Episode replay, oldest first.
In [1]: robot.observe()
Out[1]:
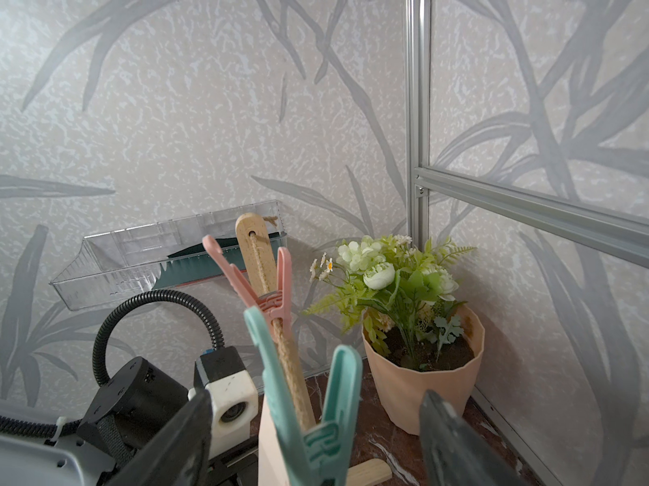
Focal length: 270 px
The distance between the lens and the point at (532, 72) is 34 cm.
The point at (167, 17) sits 40 cm from the camera.
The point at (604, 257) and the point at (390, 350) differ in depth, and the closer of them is the point at (604, 257).
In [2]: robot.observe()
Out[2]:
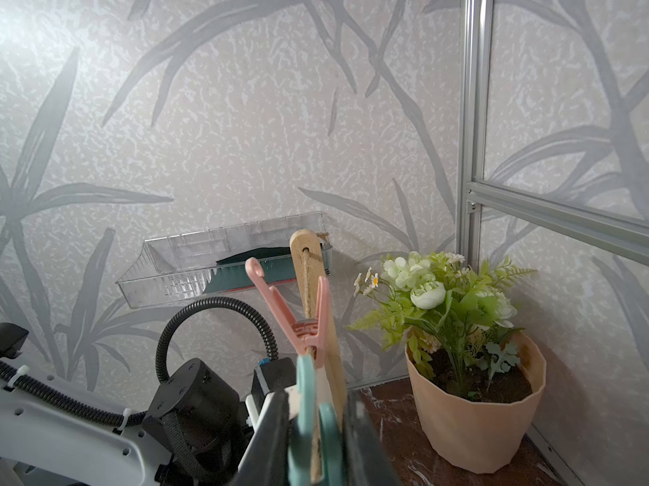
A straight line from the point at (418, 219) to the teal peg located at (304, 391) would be 55 cm long.
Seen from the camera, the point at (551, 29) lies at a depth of 37 cm.
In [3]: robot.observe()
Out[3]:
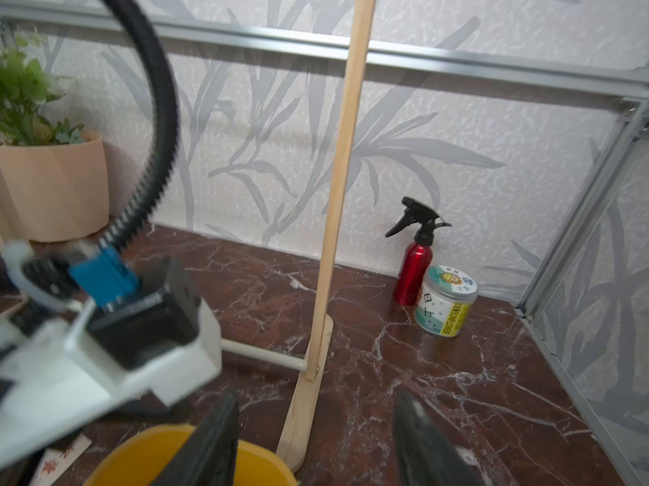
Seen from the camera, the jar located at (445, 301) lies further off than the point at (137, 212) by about 34 cm.
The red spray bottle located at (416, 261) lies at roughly 49 cm from the camera.
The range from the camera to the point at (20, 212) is 49 cm.
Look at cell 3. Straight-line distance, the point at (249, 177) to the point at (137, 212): 54 cm.
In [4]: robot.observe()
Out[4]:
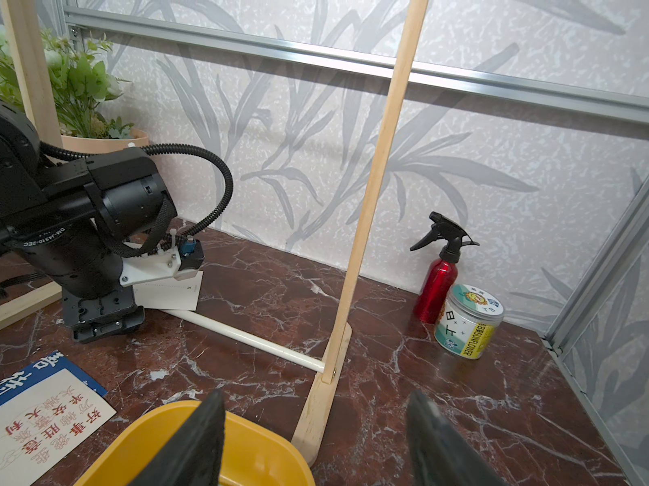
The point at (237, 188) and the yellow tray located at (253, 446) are 55 cm apart.
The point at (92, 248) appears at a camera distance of 25 cm.
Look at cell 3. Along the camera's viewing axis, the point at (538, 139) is 50 cm out.
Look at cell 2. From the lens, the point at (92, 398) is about 25 cm away.
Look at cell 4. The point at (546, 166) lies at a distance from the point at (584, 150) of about 5 cm.
